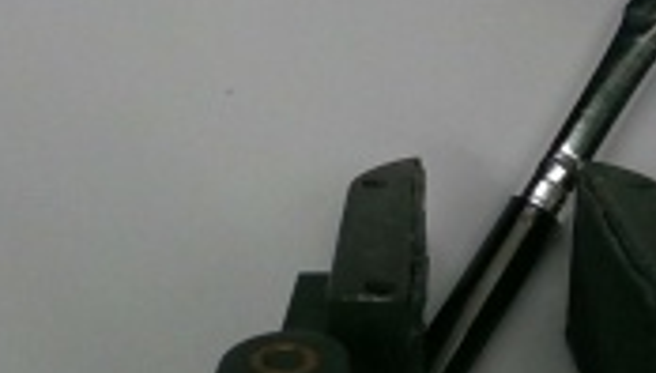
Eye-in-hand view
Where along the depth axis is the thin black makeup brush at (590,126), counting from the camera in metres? 0.12
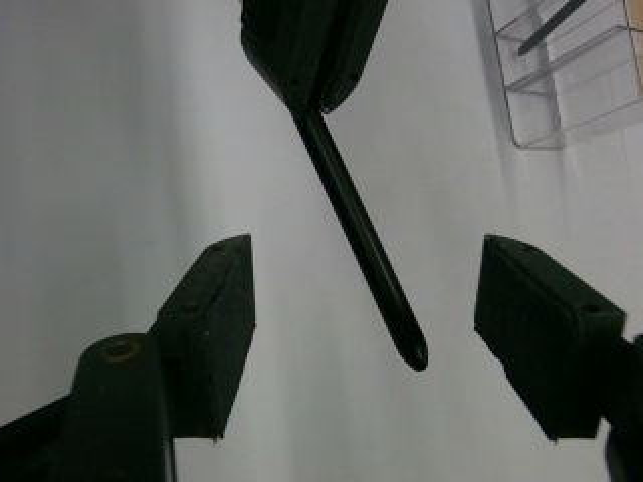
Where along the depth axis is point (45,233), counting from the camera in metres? 0.18
